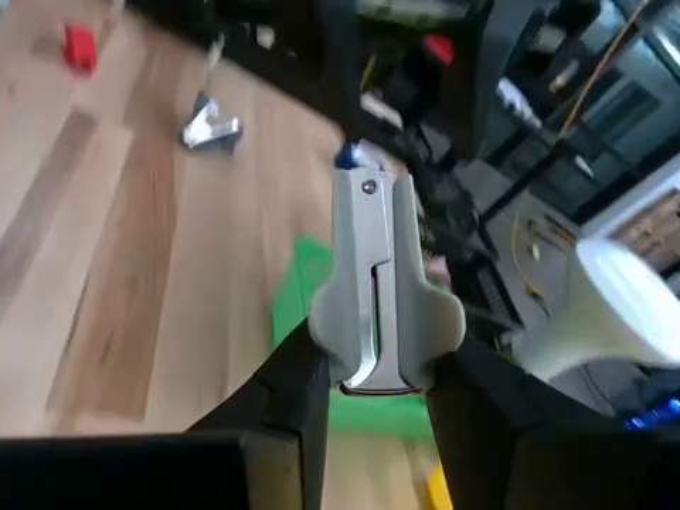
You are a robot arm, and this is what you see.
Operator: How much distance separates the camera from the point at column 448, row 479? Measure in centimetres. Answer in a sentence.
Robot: Relative to the camera, the point at column 448, row 479 sits at a depth of 8.4 cm.
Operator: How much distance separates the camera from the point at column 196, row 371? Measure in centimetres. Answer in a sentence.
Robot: Relative to the camera, the point at column 196, row 371 sits at a depth of 25.9 cm.
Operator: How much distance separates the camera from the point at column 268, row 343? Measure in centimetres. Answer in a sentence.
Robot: Relative to the camera, the point at column 268, row 343 sits at a depth of 30.5 cm.
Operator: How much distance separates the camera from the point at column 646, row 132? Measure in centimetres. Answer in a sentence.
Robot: Relative to the camera, the point at column 646, row 132 sits at a depth of 409.4 cm.
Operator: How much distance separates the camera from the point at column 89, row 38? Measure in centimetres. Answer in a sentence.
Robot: Relative to the camera, the point at column 89, row 38 sits at a depth of 37.2 cm.
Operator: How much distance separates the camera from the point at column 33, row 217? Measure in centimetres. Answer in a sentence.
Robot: Relative to the camera, the point at column 33, row 217 sits at a depth of 25.9 cm.
